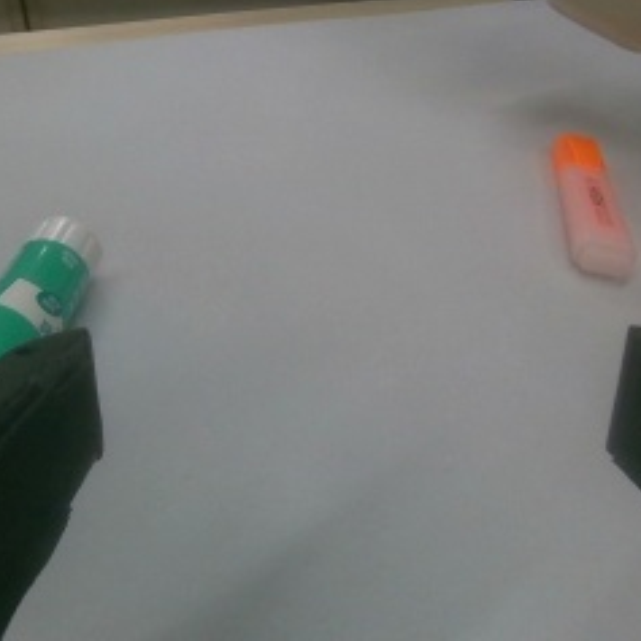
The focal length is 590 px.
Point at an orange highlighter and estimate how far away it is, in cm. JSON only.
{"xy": [601, 252], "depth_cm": 24.9}
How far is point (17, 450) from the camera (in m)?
0.068
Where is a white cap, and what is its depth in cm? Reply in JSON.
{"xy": [60, 228], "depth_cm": 20.5}
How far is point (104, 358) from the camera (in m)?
0.195
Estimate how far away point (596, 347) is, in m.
0.222
